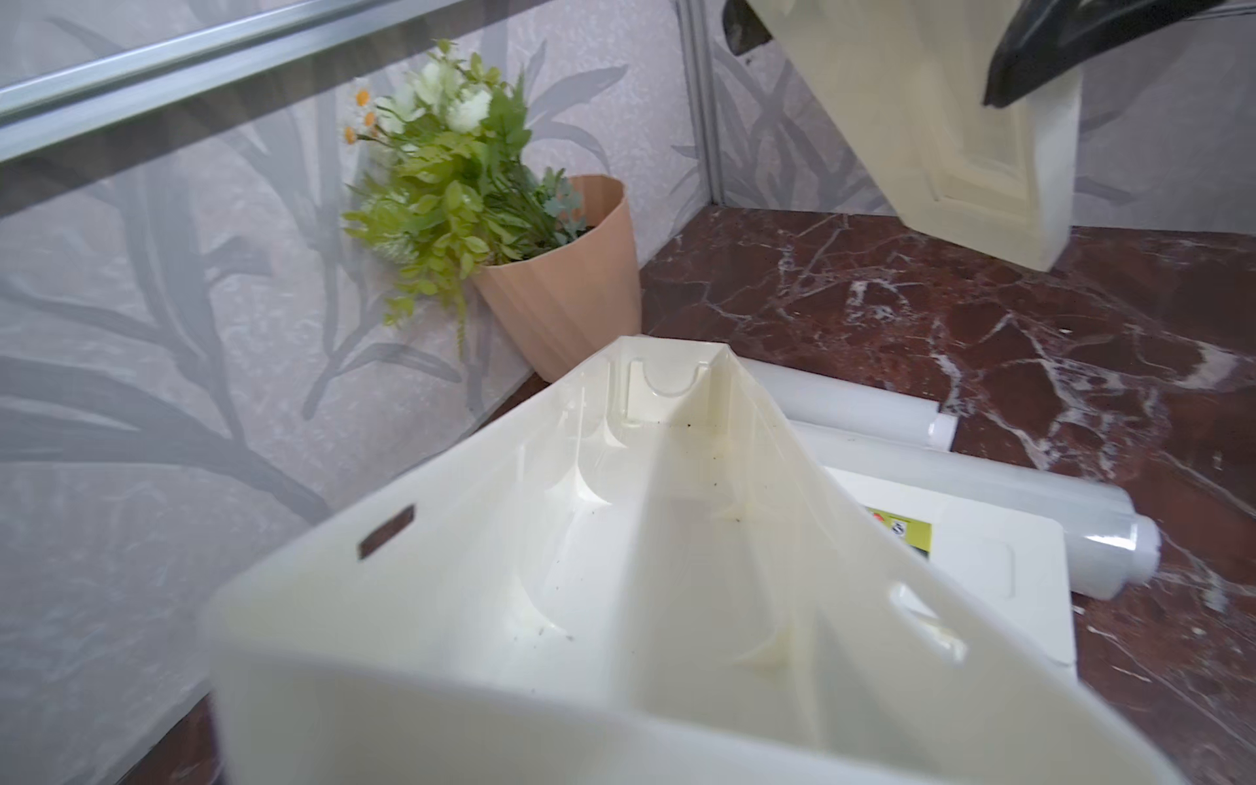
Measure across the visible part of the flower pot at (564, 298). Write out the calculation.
Physical span ≈ 17.1 cm
Edge pixels: (502, 325), (633, 236)
Apparent span = √((633 - 502)² + (325 - 236)²) = 158 px
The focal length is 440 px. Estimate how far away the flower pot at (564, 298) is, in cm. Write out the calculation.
Distance from the camera = focal length · physical span / apparent span = 440 · 17.1 / 158 = 47.6 cm
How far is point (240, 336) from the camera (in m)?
0.395
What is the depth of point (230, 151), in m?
0.361
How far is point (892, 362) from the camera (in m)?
0.465
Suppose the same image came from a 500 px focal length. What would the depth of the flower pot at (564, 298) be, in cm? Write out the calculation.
Distance from the camera = focal length · physical span / apparent span = 500 · 17.1 / 158 = 54.1 cm
